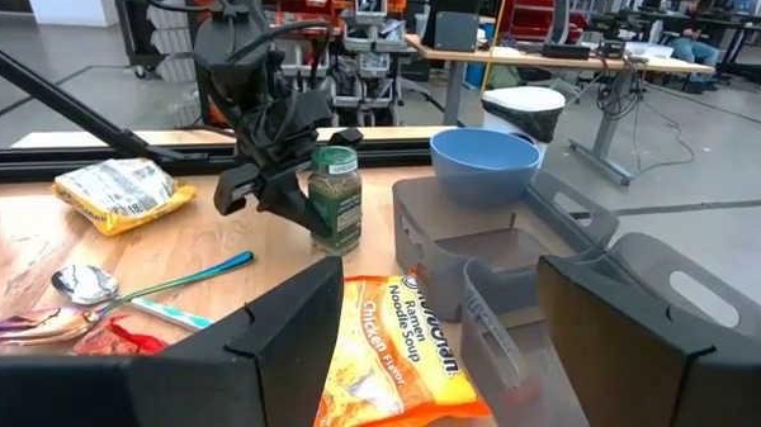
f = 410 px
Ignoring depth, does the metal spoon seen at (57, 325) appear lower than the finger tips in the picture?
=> Yes
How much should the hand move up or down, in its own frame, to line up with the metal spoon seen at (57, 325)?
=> 14.4 centimetres down
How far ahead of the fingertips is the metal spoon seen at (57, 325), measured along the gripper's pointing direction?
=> 16.3 centimetres
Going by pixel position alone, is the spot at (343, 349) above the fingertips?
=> No
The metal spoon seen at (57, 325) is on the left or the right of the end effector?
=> Left
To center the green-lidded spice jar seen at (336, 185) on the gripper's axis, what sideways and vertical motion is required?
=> 7.2 centimetres left, then 7.0 centimetres down
